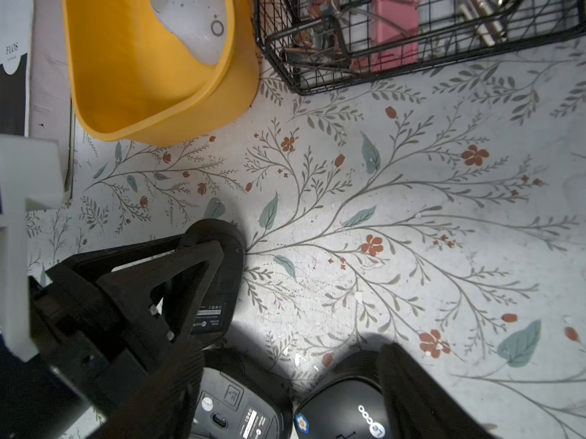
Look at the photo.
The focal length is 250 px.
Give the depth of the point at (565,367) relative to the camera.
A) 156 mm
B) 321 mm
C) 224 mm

A

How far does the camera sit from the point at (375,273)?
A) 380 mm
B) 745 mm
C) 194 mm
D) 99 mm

C

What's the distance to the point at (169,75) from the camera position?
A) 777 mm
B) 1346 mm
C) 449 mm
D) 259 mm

D

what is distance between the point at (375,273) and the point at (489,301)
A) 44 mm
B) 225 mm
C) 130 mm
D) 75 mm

D

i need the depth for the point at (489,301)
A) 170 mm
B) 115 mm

A

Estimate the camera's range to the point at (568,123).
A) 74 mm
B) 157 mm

B

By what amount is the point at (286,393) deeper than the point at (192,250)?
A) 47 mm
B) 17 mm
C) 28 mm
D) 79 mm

A

